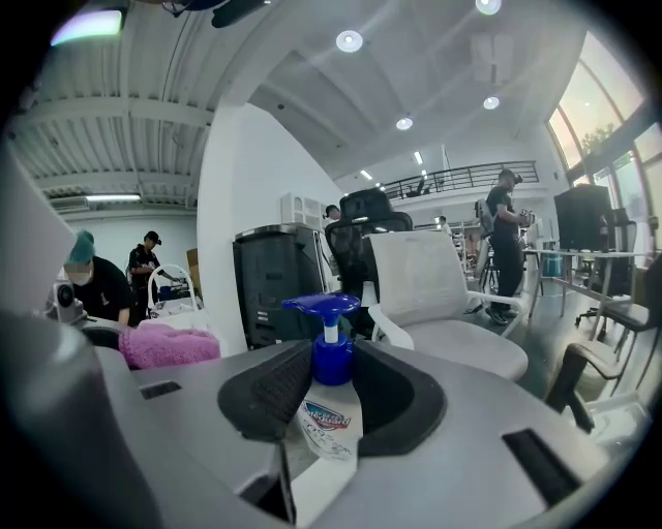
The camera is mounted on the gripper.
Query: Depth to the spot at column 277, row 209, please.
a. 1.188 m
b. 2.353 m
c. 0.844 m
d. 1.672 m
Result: b. 2.353 m
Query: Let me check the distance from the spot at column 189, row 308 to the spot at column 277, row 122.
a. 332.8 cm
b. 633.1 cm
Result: a. 332.8 cm
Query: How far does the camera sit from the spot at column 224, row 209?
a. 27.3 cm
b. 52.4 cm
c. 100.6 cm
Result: c. 100.6 cm
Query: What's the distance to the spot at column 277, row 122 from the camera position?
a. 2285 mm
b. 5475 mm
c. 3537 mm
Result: a. 2285 mm
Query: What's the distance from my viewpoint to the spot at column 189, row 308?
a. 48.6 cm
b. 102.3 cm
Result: b. 102.3 cm
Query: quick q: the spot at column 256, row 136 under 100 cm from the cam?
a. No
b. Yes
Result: a. No
